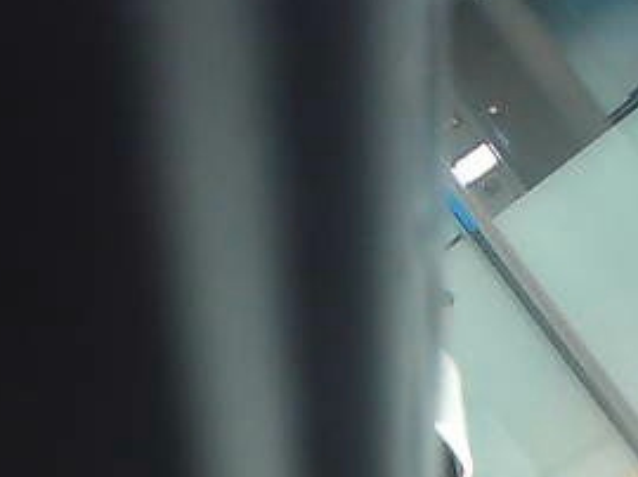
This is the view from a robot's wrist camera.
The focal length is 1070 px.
Tell me the distance from the viewpoint to the spot at pixel [601, 277]. A rough figure will do. Tell me briefly. -> Close to 3.8 metres.
How much distance lies between the spot at pixel [601, 277] and the spot at pixel [504, 166], point to point? A rough figure will do. Tell me briefly. -> About 0.5 metres apart.
Is the separation between the spot at pixel [504, 166] and the camera under 2.3 metres? Return a boolean. -> False
So how far away from us is the spot at pixel [627, 409] in this picture? A rough figure will do. Tell me briefly. -> About 3.7 metres from the camera.
Say the depth of the spot at pixel [570, 367]. A rough figure will do. Tell me briefly. -> 3.7 metres from the camera.
Let me check the distance from the spot at pixel [580, 131] to the spot at pixel [490, 107]. A rough figure will do. Answer in a sentence. -> They're about 0.3 metres apart.
In this picture, how far from the camera is the spot at pixel [490, 107]? A rough figure will do. Answer in a sentence. -> It's roughly 3.8 metres from the lens.
